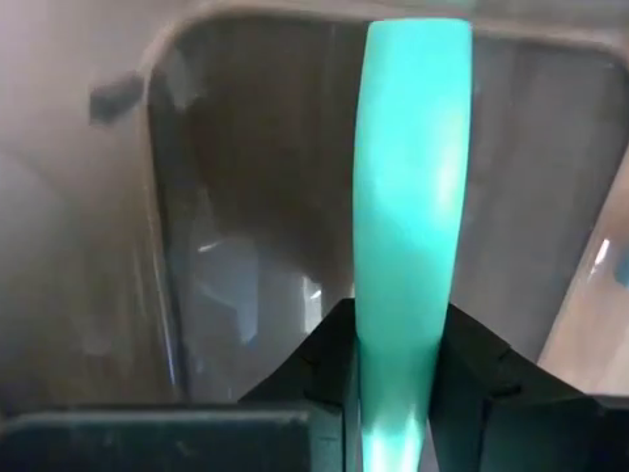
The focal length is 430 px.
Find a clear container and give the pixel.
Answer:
[218,264]

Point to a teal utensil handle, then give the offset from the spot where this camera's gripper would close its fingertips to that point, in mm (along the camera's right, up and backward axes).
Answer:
(410,185), offset (-4, 28, 46)

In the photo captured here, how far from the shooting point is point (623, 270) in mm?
133

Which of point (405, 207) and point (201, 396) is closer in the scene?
point (405, 207)

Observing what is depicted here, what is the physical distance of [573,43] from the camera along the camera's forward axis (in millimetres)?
95

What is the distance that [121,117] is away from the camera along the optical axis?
0.092m

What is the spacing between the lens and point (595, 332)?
146 mm

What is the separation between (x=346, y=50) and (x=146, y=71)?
41 mm

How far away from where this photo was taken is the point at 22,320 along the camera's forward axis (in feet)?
0.368

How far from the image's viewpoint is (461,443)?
6.5cm

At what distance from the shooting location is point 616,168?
0.113 metres

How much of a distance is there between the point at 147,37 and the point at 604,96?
10.7cm

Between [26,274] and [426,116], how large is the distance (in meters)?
0.100

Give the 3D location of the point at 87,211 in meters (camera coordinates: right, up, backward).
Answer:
(-0.052, 0.006, -0.101)

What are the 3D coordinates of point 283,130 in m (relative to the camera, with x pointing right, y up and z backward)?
(-0.007, 0.024, -0.097)

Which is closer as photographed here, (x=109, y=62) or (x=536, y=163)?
(x=109, y=62)

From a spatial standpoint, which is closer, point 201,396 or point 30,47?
point 30,47

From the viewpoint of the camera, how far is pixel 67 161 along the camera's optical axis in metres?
0.095
